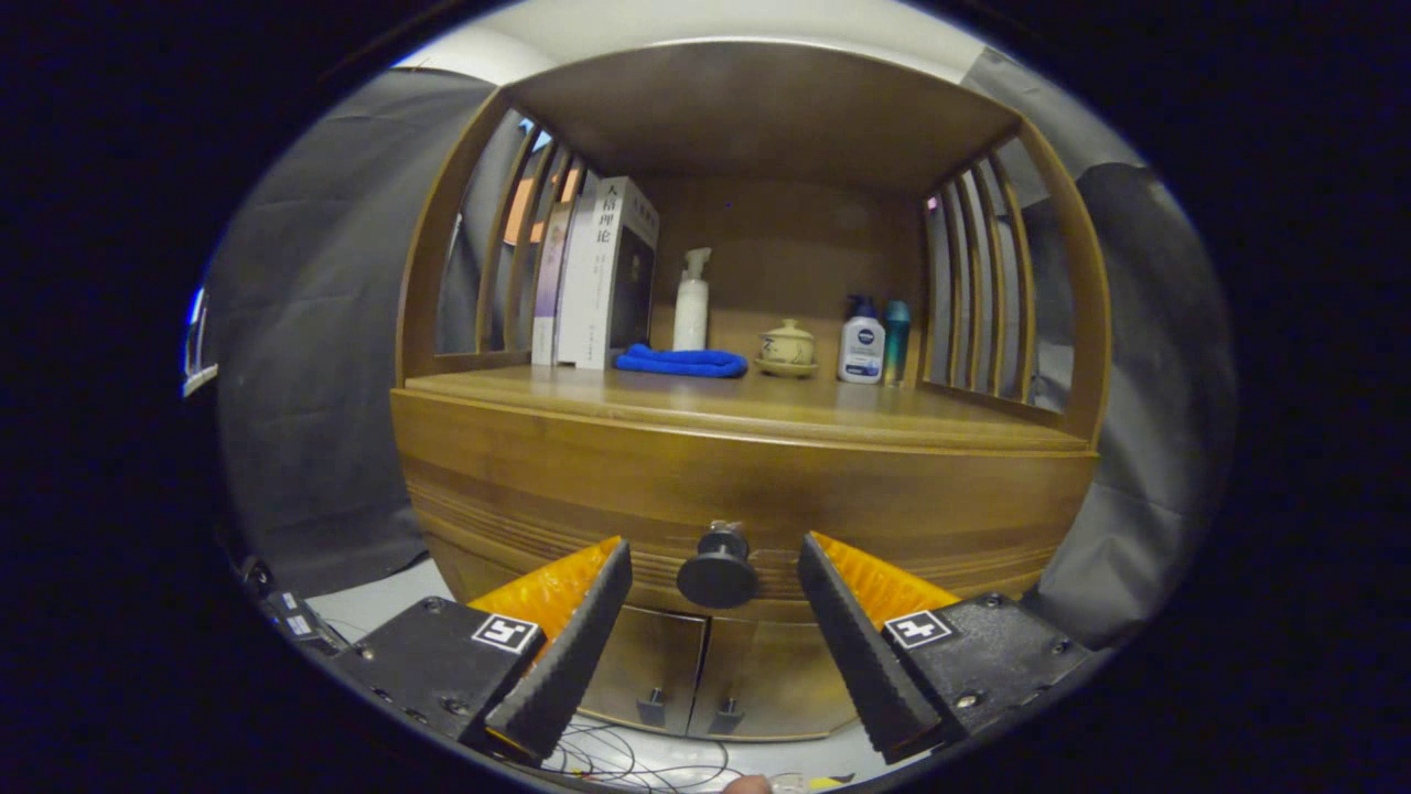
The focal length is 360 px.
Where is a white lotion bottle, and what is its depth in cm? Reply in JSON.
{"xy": [861, 345], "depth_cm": 46.5}
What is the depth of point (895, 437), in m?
0.165
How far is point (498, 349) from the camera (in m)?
0.344
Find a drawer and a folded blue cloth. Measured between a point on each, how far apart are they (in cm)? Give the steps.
Drawer: at (749, 496), depth ≈ 17.4 cm
Folded blue cloth: at (681, 361), depth ≈ 38.2 cm
Difference across the image ≈ 11.9 cm
Depth difference = 38.2 − 17.4 = 20.8 cm
Total distance = √(difference across the image² + depth difference²) = √(11.9² + 20.8²) = 24.0 cm
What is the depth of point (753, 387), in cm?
32.2
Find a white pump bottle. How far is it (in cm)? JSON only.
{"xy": [690, 303], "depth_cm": 47.1}
